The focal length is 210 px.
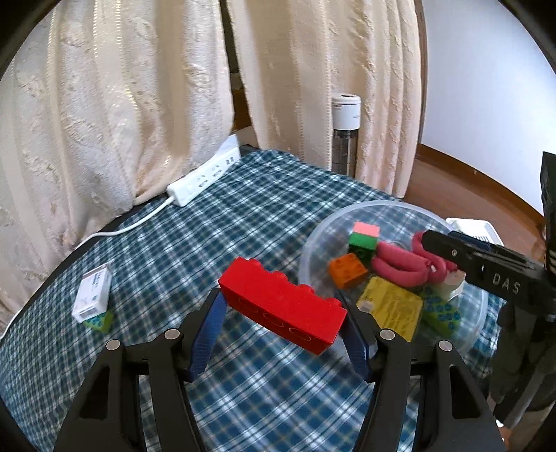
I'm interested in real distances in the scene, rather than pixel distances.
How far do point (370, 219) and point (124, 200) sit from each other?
1.476 ft

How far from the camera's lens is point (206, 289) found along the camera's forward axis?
0.242 meters

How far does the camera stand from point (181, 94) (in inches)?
11.36

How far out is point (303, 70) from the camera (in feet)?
1.272

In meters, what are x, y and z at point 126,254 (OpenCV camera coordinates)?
(-0.266, 0.033, 0.305)

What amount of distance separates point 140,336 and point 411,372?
10.62 inches

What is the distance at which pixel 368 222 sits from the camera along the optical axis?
28.5cm

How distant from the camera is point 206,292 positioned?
0.779 ft

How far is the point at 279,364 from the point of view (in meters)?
0.173

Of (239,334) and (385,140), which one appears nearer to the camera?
(239,334)

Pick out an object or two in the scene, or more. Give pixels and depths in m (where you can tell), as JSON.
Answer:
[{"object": "white small carton", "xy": [92, 294]}, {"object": "yellow flat box", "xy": [391, 308], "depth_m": 0.161}, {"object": "green-and-pink stacked brick", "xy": [363, 236], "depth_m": 0.230}, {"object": "clear round plastic bowl", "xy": [313, 240]}, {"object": "blue-and-white checked tabletop", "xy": [243, 216], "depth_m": 0.332}, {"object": "small orange brick", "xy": [348, 270], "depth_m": 0.213}]

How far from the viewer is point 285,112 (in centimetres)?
49.8

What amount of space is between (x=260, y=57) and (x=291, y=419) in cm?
66.2

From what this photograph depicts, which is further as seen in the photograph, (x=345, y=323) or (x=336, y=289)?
(x=336, y=289)

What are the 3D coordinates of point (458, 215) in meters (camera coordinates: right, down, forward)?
(1.455, -0.163, 1.268)

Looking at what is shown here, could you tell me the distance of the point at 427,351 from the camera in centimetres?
6.2

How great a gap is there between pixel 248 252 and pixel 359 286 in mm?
144

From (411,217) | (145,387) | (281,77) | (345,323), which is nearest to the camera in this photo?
(345,323)
